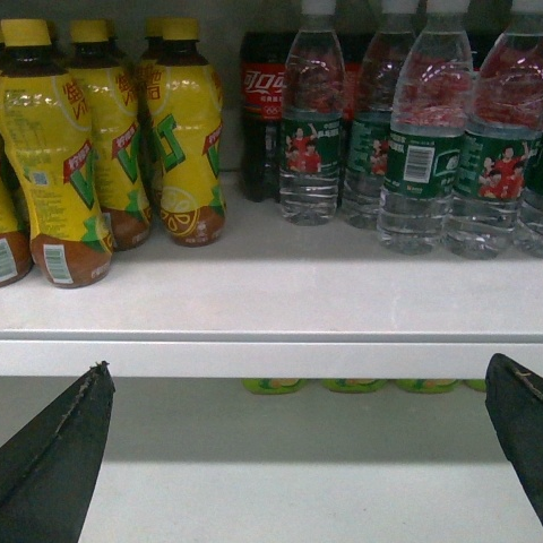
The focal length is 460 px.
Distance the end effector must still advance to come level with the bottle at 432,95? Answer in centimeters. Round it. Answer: Approximately 33 cm.
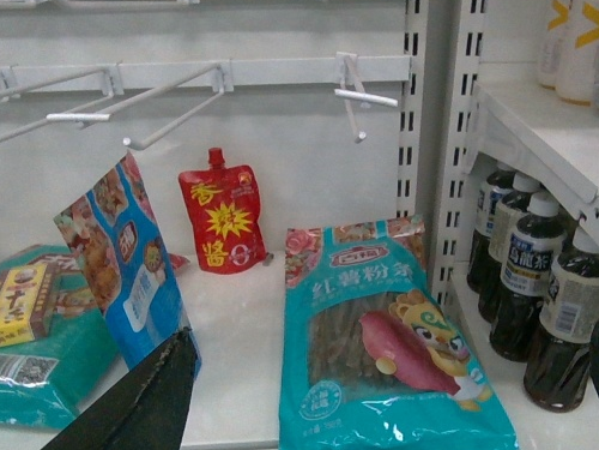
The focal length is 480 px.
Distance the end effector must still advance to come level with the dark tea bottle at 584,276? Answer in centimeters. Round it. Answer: Approximately 29 cm.
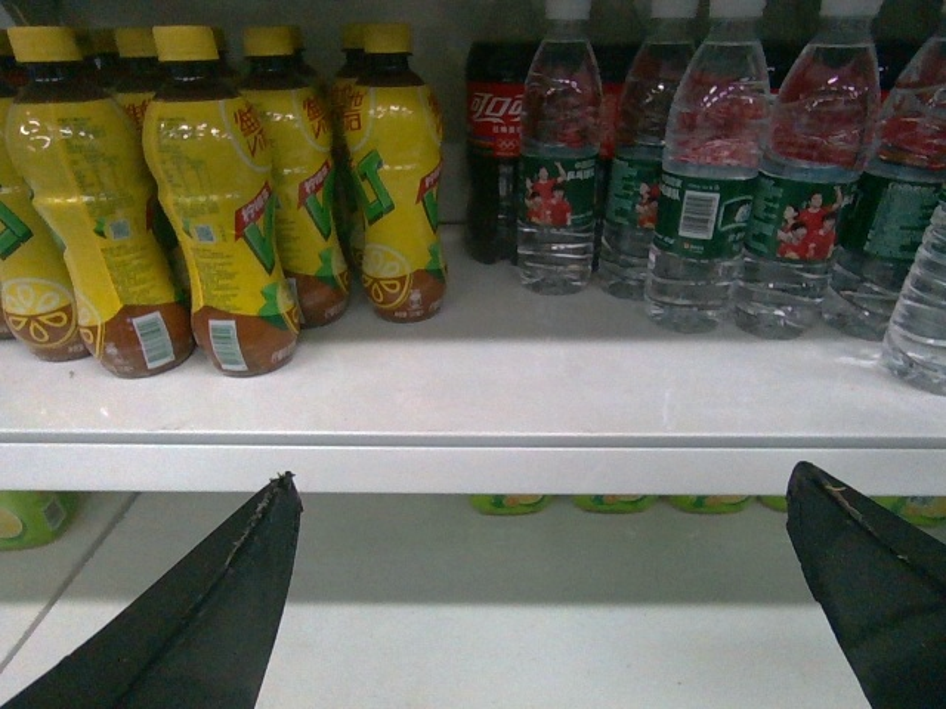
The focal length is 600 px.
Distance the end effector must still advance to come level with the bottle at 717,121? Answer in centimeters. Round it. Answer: Approximately 33 cm.
